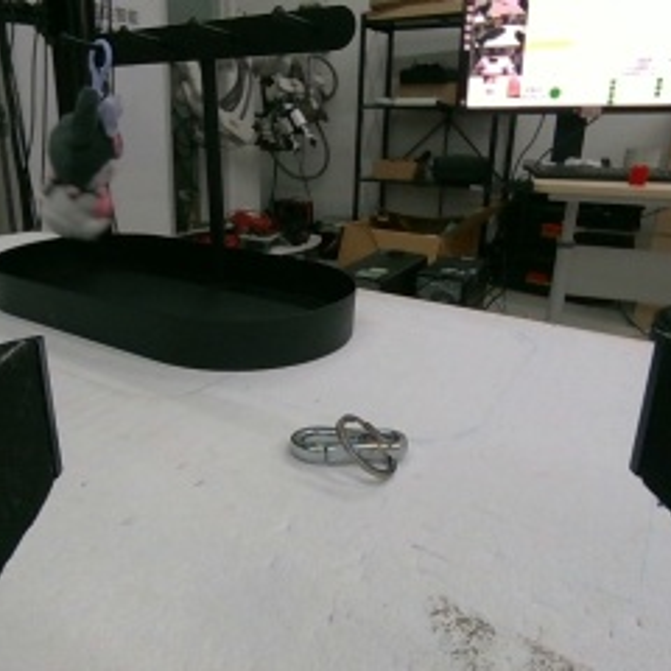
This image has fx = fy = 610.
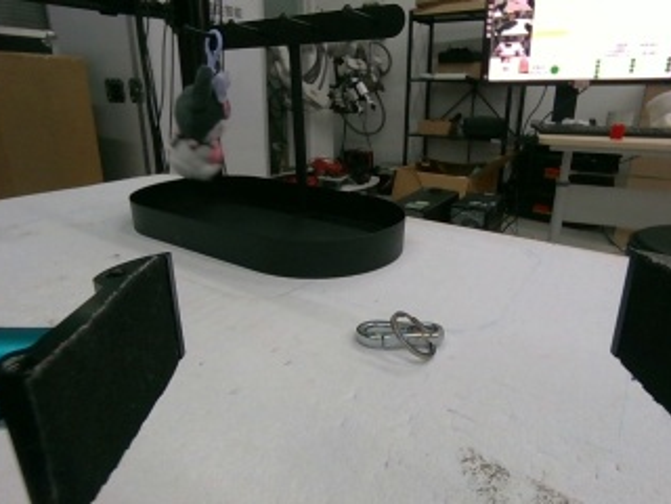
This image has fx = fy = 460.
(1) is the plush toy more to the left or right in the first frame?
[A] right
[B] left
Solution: B
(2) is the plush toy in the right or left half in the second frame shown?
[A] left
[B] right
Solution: A
